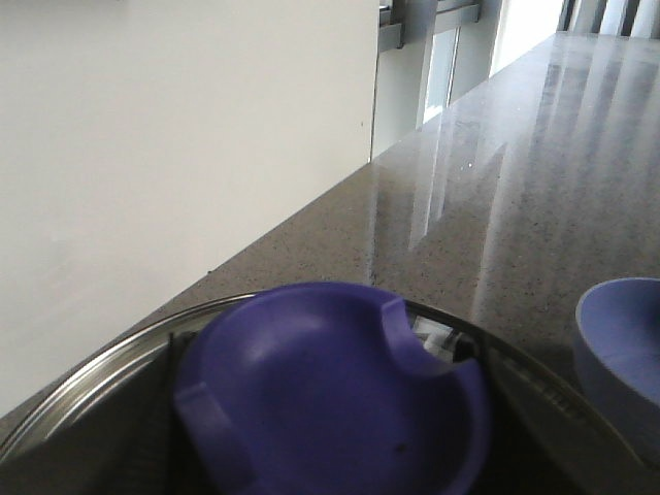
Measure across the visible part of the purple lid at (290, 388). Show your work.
Physical size: about 5.7 cm
Endpoints: (175, 388), (485, 388)
Size in pixels = 485 - 175 = 310 px
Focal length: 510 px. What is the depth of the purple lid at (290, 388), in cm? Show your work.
Distance = focal length * physical size / size in pixels = 510 * 5.7 / 310 = 9.4 cm
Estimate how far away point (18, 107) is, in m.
0.286
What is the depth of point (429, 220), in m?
0.598
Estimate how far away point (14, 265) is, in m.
0.309
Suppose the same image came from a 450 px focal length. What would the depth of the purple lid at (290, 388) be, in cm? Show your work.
Distance = focal length * physical size / size in pixels = 450 * 5.7 / 310 = 8.3 cm
